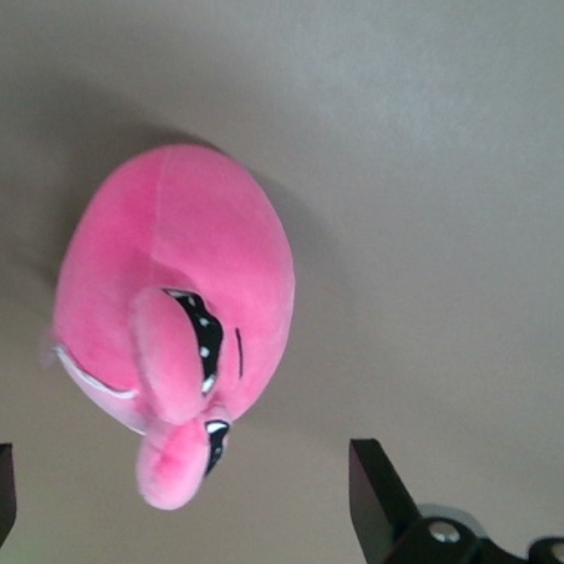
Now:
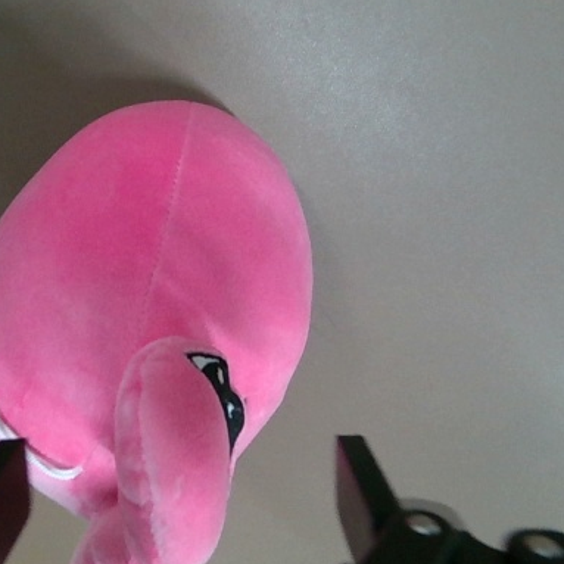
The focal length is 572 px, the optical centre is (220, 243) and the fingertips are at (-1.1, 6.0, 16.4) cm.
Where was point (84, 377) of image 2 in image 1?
[123, 330]
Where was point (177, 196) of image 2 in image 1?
[159, 205]
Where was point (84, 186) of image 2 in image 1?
[105, 215]
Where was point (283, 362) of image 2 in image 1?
[262, 300]
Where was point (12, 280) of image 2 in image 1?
[74, 284]
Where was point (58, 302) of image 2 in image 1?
[100, 288]
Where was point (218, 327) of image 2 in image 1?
[201, 281]
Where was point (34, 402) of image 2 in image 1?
[99, 355]
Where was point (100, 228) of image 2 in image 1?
[117, 237]
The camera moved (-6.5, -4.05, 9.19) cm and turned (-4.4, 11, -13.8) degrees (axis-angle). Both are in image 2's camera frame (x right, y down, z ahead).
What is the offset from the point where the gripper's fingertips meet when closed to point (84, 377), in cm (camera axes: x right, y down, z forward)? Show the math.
In image 1: (123, 330)
Lens distortion: small
Corrected for the turn = (123, 330) rotated by (4.4, -11, 13.8) degrees = (-7, 249)
Parallax in y = 249 - 377 = -128 px
Pixels from centre = 249 - 243 = 6 px
Depth = (focal length × move down - pixels from centre × move ahead) / parallax = (572 × (-4.05) - 6 × 9.19) / (-128) = (-2316.6 - 55.14) / (-128) = -2371.74 / (-128) = 18.5 cm
Right of the camera = (x - centre x) × depth / focal length = (84 - 220) × 18.5 / 572 = -4.4 cm
Down from the camera = (y - centre y) × depth / focal length = (377 - 243) × 18.5 / 572 = 4.3 cm
From the fingertips = (right, down, depth) - fingertips = (-4.4, 4.3, 18.5) - (-1.1, 6.0, 16.4) = (-3.3, -1.7, 2.1) cm
If I closed now, would that point be between the fingertips? no
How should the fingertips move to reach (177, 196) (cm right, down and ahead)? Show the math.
In image 1: (159, 205)
Lens distortion: small
Corrected for the turn = (159, 205) rotated by (4.4, -11, 13.8) degrees = (61, 131)
Parallax in x = 61 - 177 = -116 px
Pixels from centre = 61 - 220 = -159 px
Depth = (focal length × move right - pixels from centre × move ahead) / parallax = (572 × (-6.5) - (-159) × 9.19) / (-116) = (-3718 - (-1461.21)) / (-116) = -2256.79 / (-116) = 19.5 cm
Right of the camera = (x - centre x) × depth / focal length = (177 - 220) × 19.5 / 572 = -1.5 cm
Down from the camera = (y - centre y) × depth / focal length = (196 - 243) × 19.5 / 572 = -1.6 cm
From the fingertips = (right, down, depth) - fingertips = (-1.5, -1.6, 19.5) - (-1.1, 6.0, 16.4) = (-0.4, -7.6, 3.1) cm
If I closed now, would that point be between the fingertips? no
